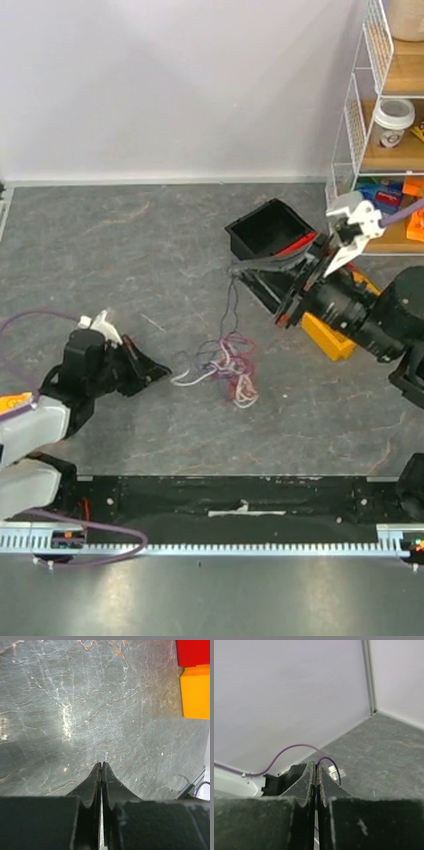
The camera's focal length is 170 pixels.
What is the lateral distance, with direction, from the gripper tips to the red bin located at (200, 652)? right: 16.5 centimetres
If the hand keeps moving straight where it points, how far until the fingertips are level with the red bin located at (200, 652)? 22.1 centimetres
